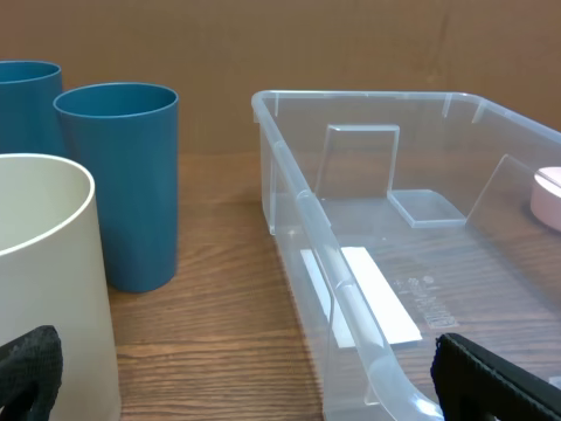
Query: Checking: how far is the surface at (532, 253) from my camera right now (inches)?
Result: Roughly 14.9 in from the viewpoint.
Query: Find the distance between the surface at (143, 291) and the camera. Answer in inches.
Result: About 13.1 in.
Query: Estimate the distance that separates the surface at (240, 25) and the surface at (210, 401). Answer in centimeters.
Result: They're about 46.6 cm apart.
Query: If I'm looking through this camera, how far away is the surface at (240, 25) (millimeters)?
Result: It's about 516 mm away.
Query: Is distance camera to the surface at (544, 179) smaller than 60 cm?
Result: Yes
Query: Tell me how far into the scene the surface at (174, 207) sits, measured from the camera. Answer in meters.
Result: The surface at (174, 207) sits about 0.317 m away.
